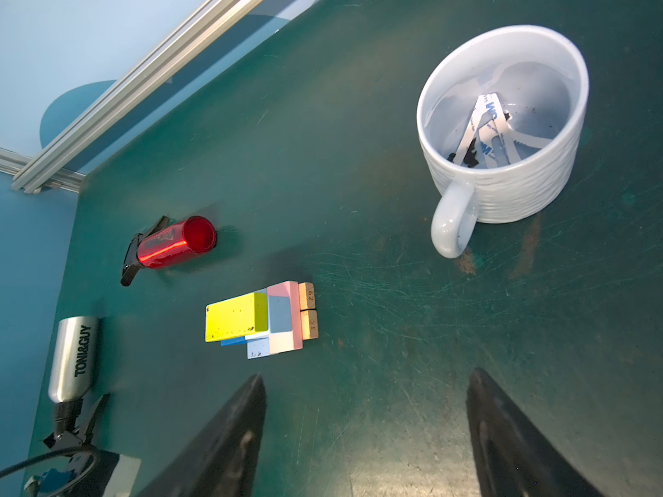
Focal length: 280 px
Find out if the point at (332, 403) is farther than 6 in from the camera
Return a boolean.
True
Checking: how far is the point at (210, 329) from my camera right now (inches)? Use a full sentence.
The z-distance from the camera to the point at (210, 329) is 10.3 in.
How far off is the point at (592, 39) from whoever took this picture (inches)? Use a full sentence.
The camera is separated from the point at (592, 39) by 7.6 in.
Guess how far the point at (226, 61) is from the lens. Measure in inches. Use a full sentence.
In this image, the depth of the point at (226, 61) is roughly 18.4 in.
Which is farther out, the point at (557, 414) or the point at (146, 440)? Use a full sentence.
Between the point at (557, 414) and the point at (146, 440), the more distant from the lens is the point at (146, 440).
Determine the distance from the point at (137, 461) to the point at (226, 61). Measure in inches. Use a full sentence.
The point at (137, 461) and the point at (226, 61) are 21.9 in apart.
